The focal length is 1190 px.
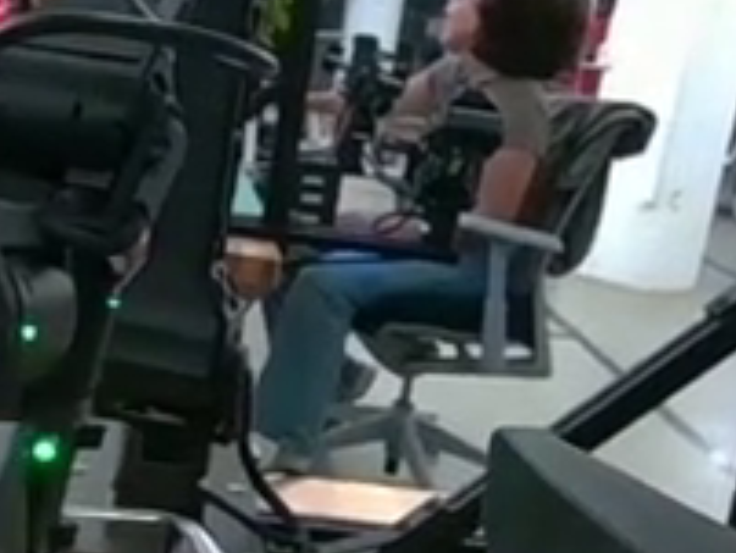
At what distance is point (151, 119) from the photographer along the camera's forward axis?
409 mm

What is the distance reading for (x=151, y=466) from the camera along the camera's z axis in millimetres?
687

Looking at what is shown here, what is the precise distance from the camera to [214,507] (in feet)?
2.330

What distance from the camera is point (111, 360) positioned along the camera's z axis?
65.9 centimetres

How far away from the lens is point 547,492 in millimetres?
97

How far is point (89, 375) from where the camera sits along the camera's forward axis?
0.389 metres

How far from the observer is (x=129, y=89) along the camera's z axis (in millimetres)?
406

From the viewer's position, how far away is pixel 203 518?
70.4 centimetres

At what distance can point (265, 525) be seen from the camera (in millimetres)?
720
